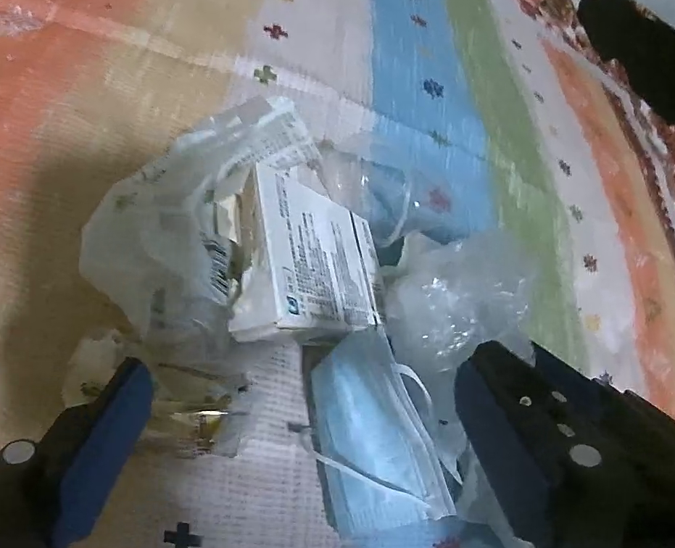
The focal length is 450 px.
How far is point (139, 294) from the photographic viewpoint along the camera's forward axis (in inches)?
6.97

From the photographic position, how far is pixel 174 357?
0.193 m

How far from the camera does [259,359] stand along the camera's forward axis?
0.214 m

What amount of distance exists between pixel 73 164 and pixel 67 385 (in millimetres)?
118

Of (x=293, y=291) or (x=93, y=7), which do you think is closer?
(x=293, y=291)

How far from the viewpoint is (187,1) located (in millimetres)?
290

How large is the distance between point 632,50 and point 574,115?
565mm

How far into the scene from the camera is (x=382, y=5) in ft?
1.314

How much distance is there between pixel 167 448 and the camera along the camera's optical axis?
6.95 inches

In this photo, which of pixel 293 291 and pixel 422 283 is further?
pixel 422 283

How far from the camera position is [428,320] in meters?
0.196

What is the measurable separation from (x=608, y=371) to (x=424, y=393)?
272 millimetres

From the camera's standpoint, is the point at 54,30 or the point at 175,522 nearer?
the point at 175,522

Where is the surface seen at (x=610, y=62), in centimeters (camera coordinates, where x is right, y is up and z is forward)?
(61.1, 44.9, 76.6)

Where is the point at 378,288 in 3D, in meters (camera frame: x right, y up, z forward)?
(0.022, -0.008, 0.236)

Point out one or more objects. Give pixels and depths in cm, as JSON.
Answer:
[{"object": "white plastic bag", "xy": [151, 242], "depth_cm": 16.9}, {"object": "white printed carton", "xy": [318, 256], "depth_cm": 19.5}]

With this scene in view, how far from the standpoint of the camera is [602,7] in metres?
0.787

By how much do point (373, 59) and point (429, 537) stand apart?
356mm
